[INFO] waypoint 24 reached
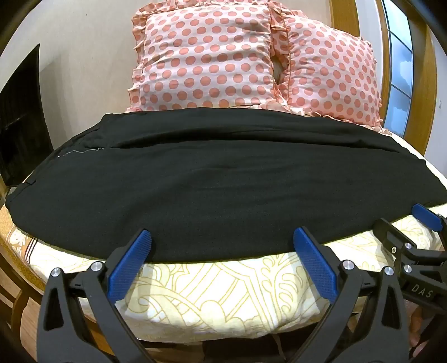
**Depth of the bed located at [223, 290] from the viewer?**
8.7 cm

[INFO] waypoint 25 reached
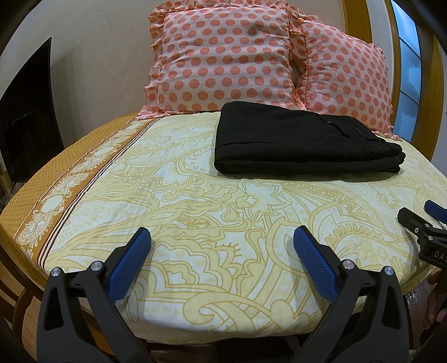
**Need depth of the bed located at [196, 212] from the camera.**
14.0 cm

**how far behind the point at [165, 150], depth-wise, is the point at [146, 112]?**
25.3 cm

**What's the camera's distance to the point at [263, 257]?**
10.5 cm

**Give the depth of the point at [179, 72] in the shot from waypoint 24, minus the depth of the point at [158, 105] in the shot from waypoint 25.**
-7.0 cm

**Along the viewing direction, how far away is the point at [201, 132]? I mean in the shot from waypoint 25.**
30.0 cm

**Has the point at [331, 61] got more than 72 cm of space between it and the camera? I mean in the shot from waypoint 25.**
No

